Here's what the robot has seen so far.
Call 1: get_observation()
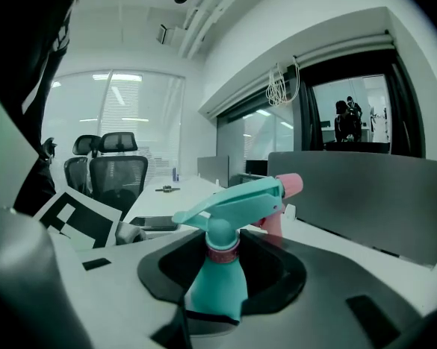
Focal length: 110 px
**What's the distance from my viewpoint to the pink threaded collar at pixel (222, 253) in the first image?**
0.08 m

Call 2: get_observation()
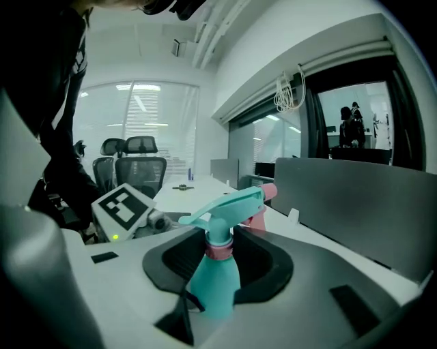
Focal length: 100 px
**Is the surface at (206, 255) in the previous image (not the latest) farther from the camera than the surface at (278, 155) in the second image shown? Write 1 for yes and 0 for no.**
0

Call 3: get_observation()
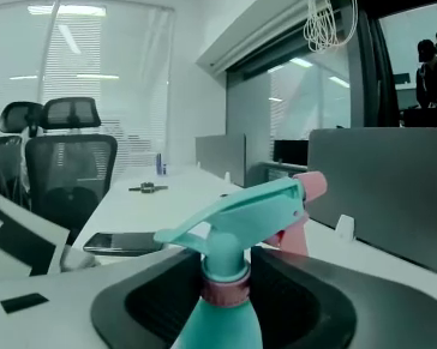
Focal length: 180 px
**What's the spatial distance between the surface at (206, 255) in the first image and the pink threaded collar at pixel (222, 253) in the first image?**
0.02 m

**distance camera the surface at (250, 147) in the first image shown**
1.44 m

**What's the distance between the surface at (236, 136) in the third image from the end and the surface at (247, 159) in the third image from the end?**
0.41 m

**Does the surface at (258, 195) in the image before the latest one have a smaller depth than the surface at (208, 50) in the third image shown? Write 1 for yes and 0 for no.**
1

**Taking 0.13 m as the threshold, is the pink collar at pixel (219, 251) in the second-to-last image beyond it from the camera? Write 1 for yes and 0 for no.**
0

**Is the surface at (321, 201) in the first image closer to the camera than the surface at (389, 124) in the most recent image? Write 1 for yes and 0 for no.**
1

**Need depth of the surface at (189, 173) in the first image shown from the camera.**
1.75 m

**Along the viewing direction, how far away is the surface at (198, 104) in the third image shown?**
1.71 m

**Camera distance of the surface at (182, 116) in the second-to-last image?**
1.50 m

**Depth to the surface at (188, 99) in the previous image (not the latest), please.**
1.47 m

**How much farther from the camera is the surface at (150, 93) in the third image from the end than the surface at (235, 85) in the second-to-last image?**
0.40 m

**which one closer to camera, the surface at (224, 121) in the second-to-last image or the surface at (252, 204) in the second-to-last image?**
the surface at (252, 204) in the second-to-last image

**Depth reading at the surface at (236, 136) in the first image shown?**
1.63 m

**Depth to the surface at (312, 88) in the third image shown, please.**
1.06 m

